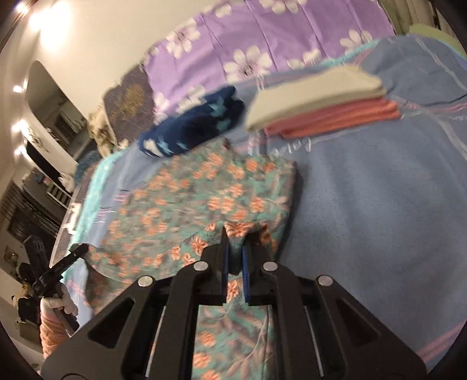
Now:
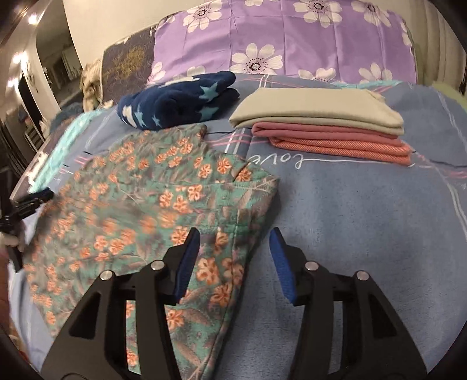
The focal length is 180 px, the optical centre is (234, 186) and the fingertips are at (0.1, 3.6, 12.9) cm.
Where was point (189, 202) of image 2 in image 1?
[235, 198]
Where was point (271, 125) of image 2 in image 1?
[279, 123]
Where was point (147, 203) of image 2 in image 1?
[199, 211]
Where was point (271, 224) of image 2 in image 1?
[299, 197]
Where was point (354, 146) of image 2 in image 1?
[348, 117]
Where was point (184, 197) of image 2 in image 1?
[229, 196]
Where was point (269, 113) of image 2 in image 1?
[274, 113]
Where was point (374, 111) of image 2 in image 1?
[356, 82]
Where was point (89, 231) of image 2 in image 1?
[154, 248]
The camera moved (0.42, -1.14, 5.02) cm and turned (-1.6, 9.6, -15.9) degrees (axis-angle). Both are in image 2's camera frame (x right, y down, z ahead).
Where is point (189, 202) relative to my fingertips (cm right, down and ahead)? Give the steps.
Match in image 1: (235, 198)
Lens distortion: small
Without the rotation = (235, 198) rotated by (1.6, -9.6, 15.9) degrees = (202, 189)
Disparity in x = 202 - 189 = 13 px
Pixels from centre = 202 - 234 = -32 px
Depth = (focal length * move right - pixels from centre * move ahead) / disparity = (180 * 0.42 - (-32) * 5.02) / 13 = (75.6 - (-160.64)) / 13 = 236.24 / 13 = 18.2 cm
Right of the camera = (x - centre x) * depth / focal length = (189 - 234) * 18.2 / 180 = -4.5 cm
Down from the camera = (y - centre y) * depth / focal length = (202 - 186) * 18.2 / 180 = 1.6 cm
Offset = (right, down, depth) - fingertips = (-4.5, 1.6, 18.2) - (0.1, 3.6, 12.9) = (-4.6, -2.0, 5.3) cm
Is that point where the fingertips would close? no
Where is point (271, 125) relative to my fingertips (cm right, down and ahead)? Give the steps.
Match in image 1: (279, 123)
Lens distortion: small
Without the rotation = (279, 123) rotated by (1.6, -9.6, 15.9) degrees = (264, 130)
Disparity in x = 264 - 271 = -7 px, too small to triangulate
Estimated depth ~ 18.5 cm
Right of the camera ~ 4.0 cm
Down from the camera ~ -6.6 cm
Offset = (right, down, depth) - fingertips = (4.0, -6.6, 18.5) - (0.1, 3.6, 12.9) = (3.9, -10.2, 5.6) cm
Is that point where the fingertips would close? no
